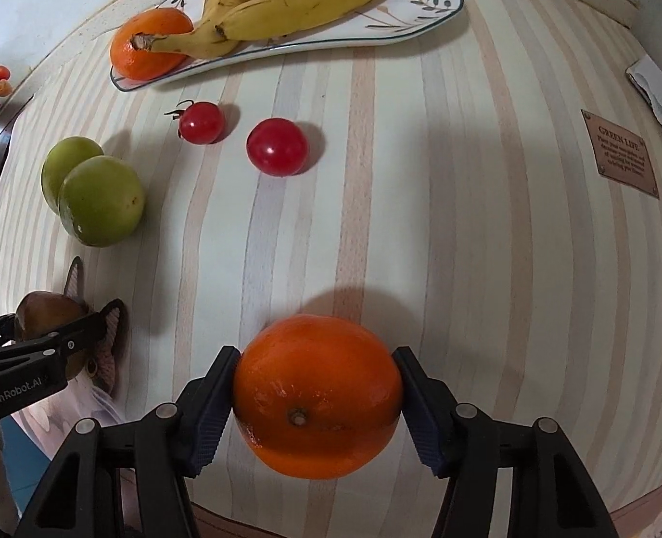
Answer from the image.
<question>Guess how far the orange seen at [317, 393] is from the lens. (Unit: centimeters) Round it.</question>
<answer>8cm or so.</answer>
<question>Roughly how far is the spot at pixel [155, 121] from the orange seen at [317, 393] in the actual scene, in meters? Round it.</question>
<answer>It's about 0.21m.</answer>
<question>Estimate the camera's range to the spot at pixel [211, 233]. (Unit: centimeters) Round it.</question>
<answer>Around 15cm.</answer>
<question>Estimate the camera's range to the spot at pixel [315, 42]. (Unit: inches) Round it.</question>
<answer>Approximately 5in.</answer>
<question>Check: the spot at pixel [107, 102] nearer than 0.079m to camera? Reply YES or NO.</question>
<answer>NO</answer>
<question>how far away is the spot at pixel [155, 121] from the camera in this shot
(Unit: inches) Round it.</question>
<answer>That's 7in.</answer>
